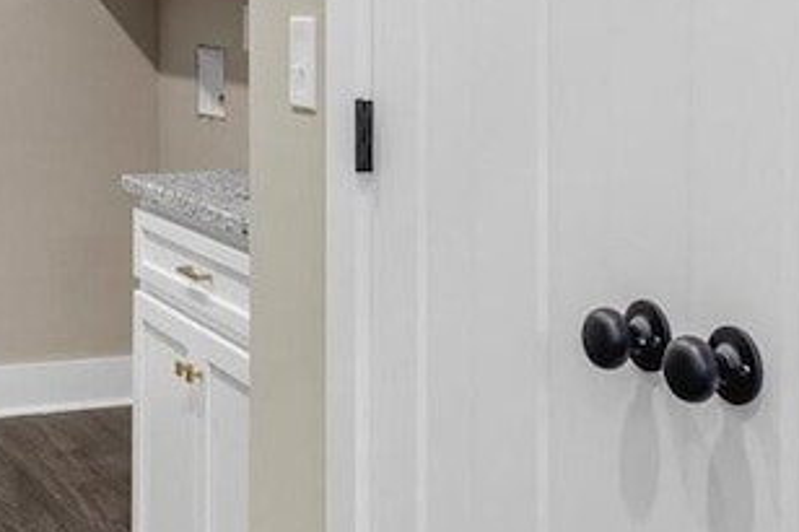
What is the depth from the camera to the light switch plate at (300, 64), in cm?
209.0
